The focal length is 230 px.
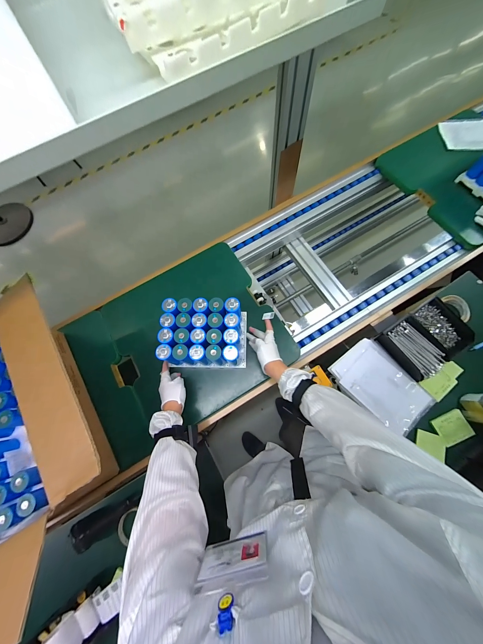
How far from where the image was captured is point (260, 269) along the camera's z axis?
4.122 ft

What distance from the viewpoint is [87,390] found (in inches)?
27.75

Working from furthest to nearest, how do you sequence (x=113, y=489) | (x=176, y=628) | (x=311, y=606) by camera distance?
(x=113, y=489) > (x=176, y=628) > (x=311, y=606)

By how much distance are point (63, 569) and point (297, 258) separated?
4.049 ft

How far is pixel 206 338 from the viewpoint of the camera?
0.587m

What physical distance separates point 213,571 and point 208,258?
0.777 m

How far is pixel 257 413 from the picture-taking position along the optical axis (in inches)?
55.71

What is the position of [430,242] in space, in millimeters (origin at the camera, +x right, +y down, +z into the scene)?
(1116, -472, 1364)

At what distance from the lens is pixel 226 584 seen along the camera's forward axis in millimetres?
285

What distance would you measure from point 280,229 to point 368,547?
2.984 feet

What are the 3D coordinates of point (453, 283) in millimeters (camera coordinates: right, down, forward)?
(769, -139, 835)

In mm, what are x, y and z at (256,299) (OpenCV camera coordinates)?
(52, -77, 785)

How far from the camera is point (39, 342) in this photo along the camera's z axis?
1.542 ft

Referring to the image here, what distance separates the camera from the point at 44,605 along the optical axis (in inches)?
22.81

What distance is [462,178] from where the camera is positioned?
2.863 feet

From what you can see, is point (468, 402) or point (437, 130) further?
point (437, 130)

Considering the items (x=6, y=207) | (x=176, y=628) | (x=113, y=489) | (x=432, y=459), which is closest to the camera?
(x=176, y=628)

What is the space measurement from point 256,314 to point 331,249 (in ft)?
2.755

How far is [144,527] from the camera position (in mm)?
375

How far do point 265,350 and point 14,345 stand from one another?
0.564 m

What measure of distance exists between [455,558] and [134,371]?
2.503 ft

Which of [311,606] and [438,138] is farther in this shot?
[438,138]

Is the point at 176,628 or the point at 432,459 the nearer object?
the point at 176,628
